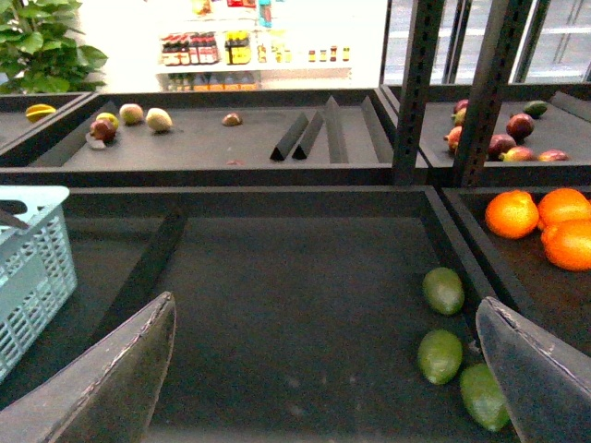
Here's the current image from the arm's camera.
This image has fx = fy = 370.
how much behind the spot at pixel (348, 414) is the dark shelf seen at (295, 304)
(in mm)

161 mm

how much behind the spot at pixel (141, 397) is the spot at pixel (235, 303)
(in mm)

565 mm

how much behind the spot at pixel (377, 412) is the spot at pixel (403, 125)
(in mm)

289 mm

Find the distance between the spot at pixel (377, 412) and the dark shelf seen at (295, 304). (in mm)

221 mm

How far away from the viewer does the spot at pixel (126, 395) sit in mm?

75 mm

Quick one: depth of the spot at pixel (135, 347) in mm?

77 mm

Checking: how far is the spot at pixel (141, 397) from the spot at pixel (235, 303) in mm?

578 mm

